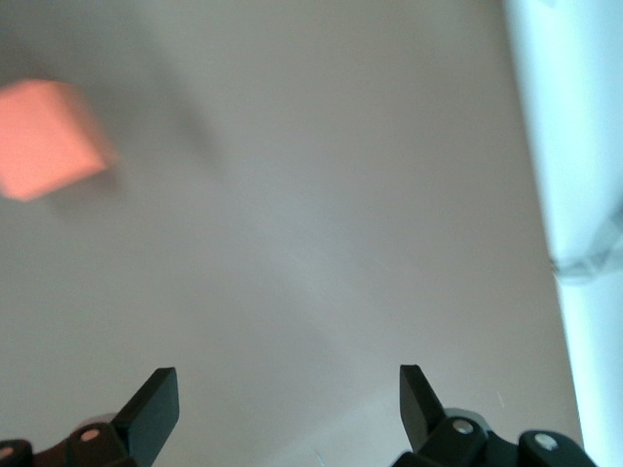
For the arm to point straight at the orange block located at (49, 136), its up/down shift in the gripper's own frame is 117 mm up.
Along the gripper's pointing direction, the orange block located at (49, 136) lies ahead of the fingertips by 117 mm.
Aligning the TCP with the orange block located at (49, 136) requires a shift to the left.
